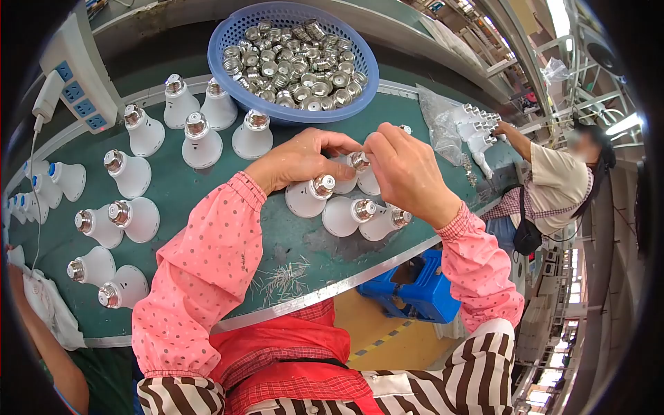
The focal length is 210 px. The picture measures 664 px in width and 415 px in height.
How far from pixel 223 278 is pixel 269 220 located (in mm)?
123

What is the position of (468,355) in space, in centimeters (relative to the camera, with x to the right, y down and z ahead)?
(19.8, 20.3, 19.7)

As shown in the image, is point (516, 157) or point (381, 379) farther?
point (516, 157)

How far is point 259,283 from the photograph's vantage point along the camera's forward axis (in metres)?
0.28

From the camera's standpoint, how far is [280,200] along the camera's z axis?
1.041 ft

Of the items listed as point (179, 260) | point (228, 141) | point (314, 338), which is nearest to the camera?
point (179, 260)

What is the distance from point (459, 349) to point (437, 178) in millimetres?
250

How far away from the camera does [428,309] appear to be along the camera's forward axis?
2.816 ft

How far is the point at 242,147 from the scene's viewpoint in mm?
283

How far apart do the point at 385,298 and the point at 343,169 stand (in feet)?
3.15

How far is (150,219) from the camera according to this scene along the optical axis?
8.62 inches

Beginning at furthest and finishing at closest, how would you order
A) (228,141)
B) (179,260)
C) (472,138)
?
(472,138)
(228,141)
(179,260)

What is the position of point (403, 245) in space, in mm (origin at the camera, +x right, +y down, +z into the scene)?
(150, 67, 399)

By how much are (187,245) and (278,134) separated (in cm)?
22.0

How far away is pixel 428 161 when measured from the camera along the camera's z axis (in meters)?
0.22

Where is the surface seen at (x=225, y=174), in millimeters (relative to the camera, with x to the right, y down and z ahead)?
(-152, -55, 289)

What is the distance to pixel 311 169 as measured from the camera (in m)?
0.25

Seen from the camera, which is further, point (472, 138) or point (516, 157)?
point (516, 157)

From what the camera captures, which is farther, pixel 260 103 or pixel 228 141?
pixel 228 141

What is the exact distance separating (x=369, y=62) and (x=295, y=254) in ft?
1.15

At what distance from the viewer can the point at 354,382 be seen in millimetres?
213

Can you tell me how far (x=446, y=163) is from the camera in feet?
1.67

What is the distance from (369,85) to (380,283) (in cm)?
95.5
